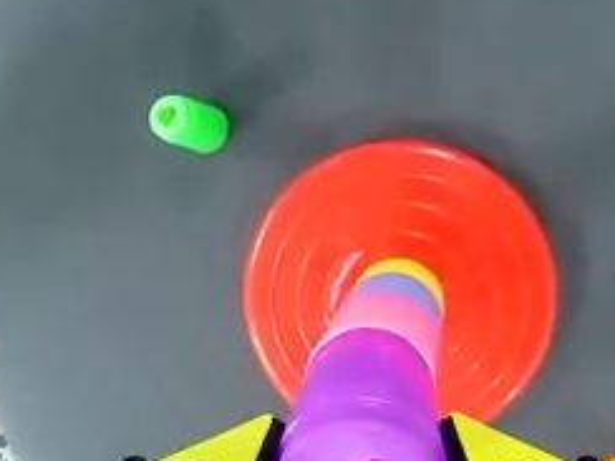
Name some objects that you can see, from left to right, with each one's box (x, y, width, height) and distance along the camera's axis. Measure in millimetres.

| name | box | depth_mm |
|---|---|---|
| green plastic cylinder | [149, 93, 80, 61] | 256 |
| red plate | [244, 141, 313, 280] | 269 |

